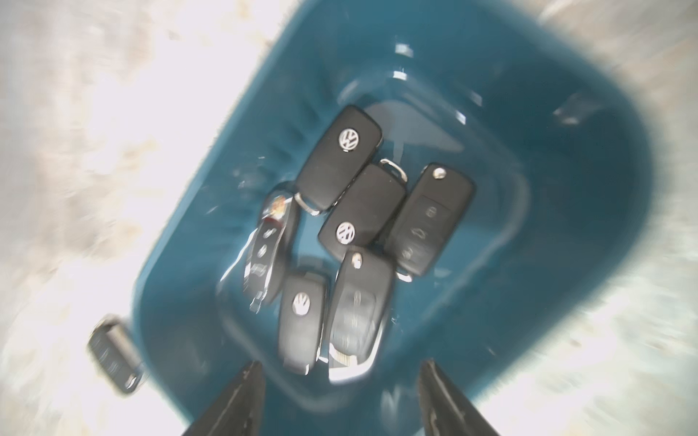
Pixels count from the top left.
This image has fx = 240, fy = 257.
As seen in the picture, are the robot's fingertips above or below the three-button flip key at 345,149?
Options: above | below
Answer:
below
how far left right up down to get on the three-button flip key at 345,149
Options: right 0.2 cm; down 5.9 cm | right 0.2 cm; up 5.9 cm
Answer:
right 0.2 cm; up 5.9 cm
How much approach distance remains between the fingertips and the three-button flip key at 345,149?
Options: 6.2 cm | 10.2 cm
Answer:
10.2 cm
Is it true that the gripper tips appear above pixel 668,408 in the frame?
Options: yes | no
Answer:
yes
